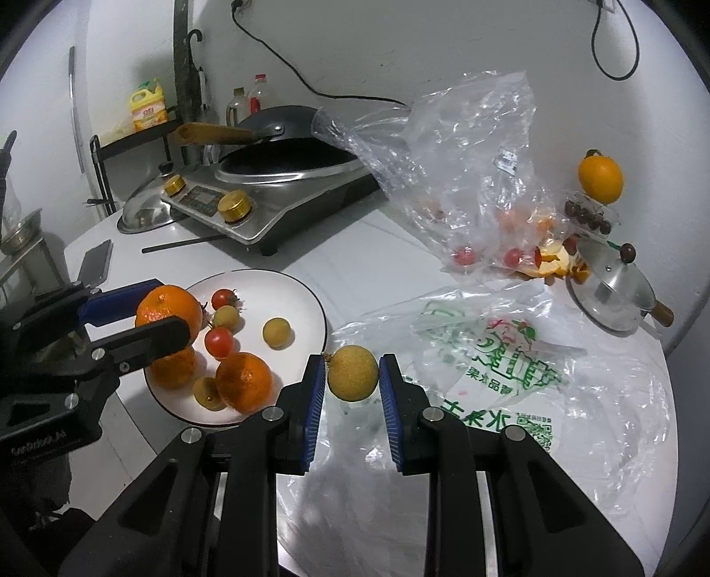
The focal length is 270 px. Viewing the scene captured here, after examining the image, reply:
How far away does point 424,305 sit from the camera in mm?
238

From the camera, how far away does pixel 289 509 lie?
5.40 inches

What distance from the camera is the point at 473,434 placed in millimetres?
70

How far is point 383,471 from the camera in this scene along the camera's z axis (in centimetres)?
16.3

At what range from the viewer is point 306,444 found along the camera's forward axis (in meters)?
0.071

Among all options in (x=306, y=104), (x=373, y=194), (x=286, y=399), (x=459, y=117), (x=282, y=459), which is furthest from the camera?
(x=306, y=104)

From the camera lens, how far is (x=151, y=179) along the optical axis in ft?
1.670

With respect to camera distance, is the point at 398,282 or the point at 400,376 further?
the point at 398,282

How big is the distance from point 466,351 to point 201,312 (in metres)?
0.226

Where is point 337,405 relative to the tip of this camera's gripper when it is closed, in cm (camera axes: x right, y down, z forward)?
(-1.2, 5.3, 7.2)

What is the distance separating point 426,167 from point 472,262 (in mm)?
135

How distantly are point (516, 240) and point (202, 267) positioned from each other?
0.427m

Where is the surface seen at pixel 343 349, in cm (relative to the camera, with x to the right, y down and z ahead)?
(-0.3, 2.7, 12.4)

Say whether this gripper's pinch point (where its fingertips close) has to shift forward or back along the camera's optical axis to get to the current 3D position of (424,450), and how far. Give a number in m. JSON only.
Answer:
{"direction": "back", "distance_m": 0.063}

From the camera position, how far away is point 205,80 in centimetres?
69.8

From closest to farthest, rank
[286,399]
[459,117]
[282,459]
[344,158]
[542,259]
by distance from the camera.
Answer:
[282,459]
[286,399]
[459,117]
[542,259]
[344,158]

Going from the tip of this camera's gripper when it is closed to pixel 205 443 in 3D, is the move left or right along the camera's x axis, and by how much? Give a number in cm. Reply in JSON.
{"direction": "left", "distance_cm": 4.4}

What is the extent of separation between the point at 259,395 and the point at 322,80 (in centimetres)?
74.1

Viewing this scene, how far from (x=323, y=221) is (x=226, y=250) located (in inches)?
6.33

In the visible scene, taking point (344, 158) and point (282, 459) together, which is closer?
point (282, 459)

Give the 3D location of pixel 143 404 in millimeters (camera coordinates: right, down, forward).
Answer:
(-194, 107, 184)

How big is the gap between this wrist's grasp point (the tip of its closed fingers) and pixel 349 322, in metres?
0.145

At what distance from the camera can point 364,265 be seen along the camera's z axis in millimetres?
347

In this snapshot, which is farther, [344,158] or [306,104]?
[306,104]

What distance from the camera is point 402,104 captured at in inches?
20.28

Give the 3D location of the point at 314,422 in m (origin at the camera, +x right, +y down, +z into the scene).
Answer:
(-0.012, 0.045, 0.085)

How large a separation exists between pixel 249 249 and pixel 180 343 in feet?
0.927
